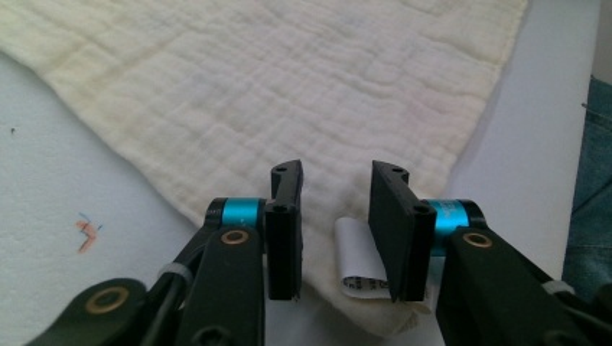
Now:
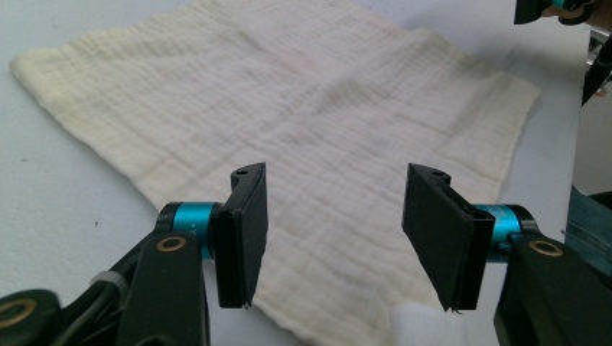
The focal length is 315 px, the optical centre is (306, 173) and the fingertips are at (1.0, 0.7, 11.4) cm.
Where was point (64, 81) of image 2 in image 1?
out of view
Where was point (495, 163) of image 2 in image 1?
[496, 43]
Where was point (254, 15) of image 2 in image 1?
out of view
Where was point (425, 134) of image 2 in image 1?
[407, 14]
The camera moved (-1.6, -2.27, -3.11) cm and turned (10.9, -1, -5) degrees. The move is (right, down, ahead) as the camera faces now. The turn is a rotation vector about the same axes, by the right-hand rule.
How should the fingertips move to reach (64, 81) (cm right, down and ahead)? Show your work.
Same point in image 1: out of view, so can't triangulate
Depth by eye ≈ 20.2 cm
Right of the camera ≈ -15.7 cm
Down from the camera ≈ -6.0 cm
From the fingertips = (right, down, depth) - fingertips = (-15.7, -6.0, 20.2) - (1.0, 0.7, 11.4) = (-16.7, -6.7, 8.8) cm
Between the fingers? no
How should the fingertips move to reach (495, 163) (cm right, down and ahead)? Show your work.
Same point in image 1: (496, 43)
Lens distortion: small
Corrected for the turn = (496, 43) rotated by (-10.9, 1, 5) degrees = (501, 124)
Disparity in y = 124 - 163 = -39 px
Pixels from centre = 124 - 173 = -49 px
Depth = (focal length * move down - pixels from centre * move ahead) / disparity = (315 * (-2.27) - (-49) * (-3.11)) / (-39) = (-715.05 - 152.39) / (-39) = -867.44 / (-39) = 22.2 cm
Right of the camera ≈ 13.5 cm
Down from the camera ≈ -0.7 cm
From the fingertips = (right, down, depth) - fingertips = (13.5, -0.7, 22.2) - (1.0, 0.7, 11.4) = (12.5, -1.4, 10.8) cm
Between the fingers? no
